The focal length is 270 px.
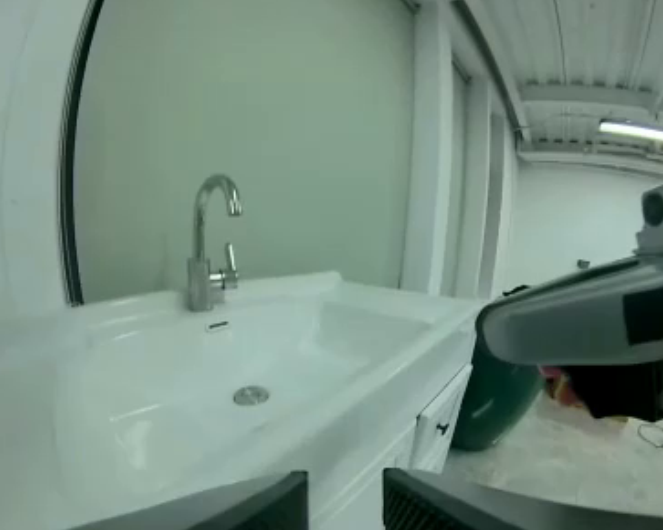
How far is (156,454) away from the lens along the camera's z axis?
0.30m

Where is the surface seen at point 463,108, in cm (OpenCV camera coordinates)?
(114.3, -147.4, 232.9)

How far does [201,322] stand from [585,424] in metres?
2.15

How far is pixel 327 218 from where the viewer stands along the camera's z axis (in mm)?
1134

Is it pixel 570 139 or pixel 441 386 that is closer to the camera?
pixel 441 386

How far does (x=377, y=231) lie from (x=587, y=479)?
1.64 metres

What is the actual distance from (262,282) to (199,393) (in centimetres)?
33.6

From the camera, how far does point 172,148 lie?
67.0 cm

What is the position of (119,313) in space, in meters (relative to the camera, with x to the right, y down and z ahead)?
(-0.391, 0.068, 0.440)

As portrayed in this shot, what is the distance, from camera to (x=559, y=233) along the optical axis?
11.986 feet

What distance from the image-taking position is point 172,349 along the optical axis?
450 millimetres

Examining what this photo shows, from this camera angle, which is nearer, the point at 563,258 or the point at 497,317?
the point at 497,317

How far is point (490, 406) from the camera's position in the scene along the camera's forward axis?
856mm

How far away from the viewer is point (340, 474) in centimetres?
22.5

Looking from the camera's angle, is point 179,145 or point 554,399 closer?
point 179,145

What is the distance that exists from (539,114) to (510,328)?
440.7 cm

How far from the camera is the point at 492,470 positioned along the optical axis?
0.89 m

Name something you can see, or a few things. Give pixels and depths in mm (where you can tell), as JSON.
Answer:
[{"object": "faucet", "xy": [199, 282], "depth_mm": 535}, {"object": "cabinet door", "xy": [435, 437]}]
